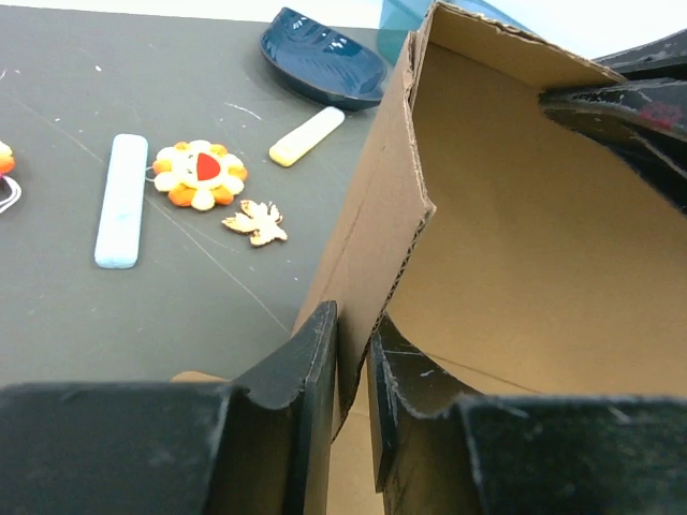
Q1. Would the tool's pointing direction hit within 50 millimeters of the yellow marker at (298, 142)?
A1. No

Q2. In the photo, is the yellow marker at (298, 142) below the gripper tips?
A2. No

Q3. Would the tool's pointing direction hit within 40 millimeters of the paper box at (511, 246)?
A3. No

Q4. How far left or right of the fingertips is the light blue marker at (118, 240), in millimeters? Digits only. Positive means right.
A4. -145

